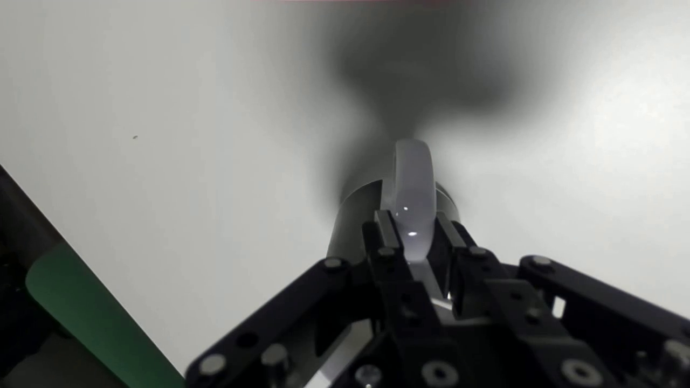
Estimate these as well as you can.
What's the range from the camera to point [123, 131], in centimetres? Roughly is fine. 35 centimetres
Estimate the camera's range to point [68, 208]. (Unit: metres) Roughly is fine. 0.46 metres
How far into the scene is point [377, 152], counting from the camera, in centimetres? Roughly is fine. 25 centimetres
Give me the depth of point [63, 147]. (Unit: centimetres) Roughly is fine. 40 centimetres
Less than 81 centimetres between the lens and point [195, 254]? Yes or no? Yes
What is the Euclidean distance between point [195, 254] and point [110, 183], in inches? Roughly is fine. 5 inches
